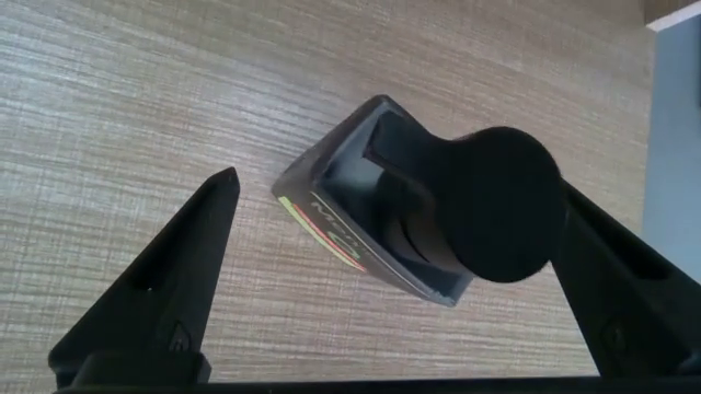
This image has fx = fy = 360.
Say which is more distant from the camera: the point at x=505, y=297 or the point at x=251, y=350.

the point at x=505, y=297

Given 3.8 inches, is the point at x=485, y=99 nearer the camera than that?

no

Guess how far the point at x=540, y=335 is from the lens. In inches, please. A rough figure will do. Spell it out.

ten inches

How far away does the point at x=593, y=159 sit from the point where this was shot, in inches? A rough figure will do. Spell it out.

eleven inches

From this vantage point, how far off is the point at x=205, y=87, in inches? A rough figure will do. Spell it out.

seven inches

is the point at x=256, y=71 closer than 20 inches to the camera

yes

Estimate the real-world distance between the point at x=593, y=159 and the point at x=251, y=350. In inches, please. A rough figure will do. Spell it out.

eleven inches

